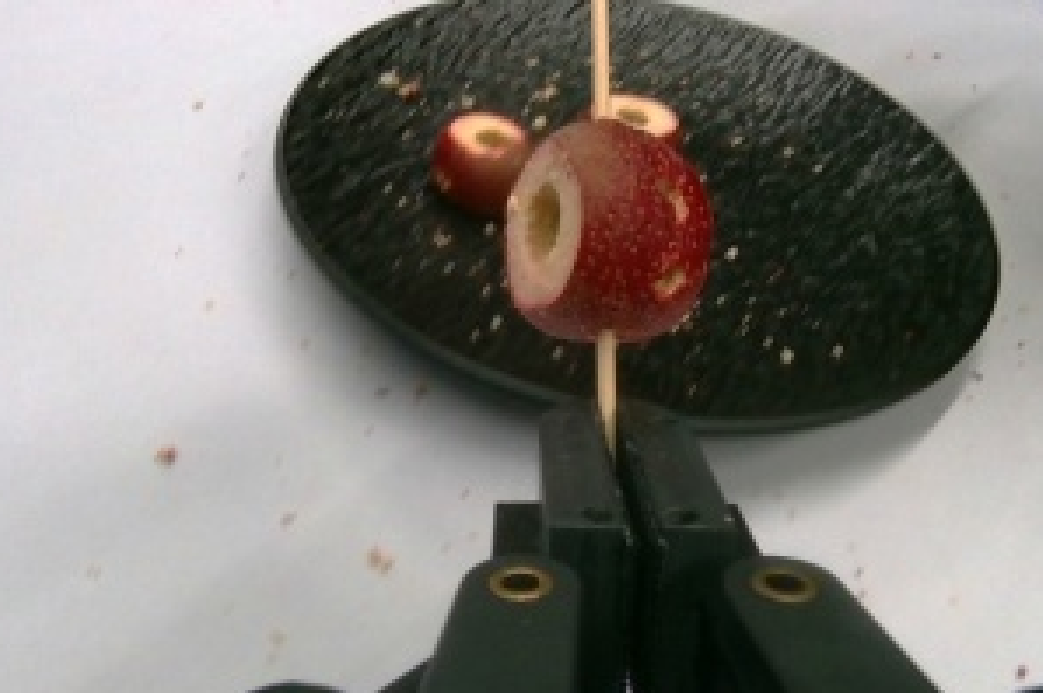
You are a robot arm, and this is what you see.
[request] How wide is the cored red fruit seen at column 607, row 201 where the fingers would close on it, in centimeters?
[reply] 2.5 cm
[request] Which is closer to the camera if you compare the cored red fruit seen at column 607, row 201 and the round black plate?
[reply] the cored red fruit
